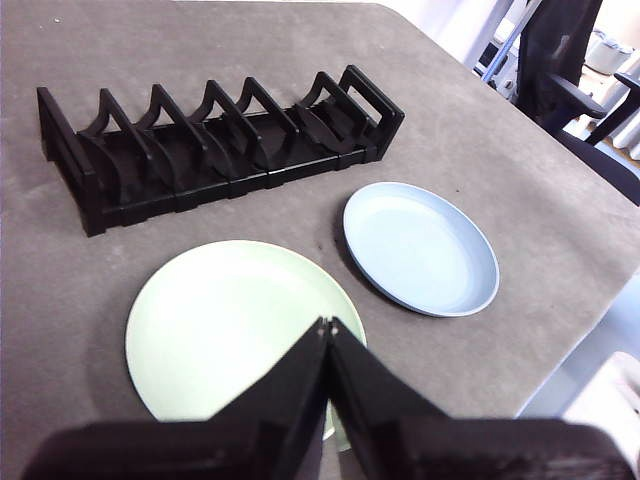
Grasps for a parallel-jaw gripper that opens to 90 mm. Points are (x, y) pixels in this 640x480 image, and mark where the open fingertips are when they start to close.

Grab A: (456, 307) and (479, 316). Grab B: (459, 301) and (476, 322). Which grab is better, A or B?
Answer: B

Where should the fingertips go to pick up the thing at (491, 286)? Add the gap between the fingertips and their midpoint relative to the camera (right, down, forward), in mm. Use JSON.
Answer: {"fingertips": [[460, 289], [496, 317]], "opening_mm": 50, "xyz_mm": [174, 73, 526]}

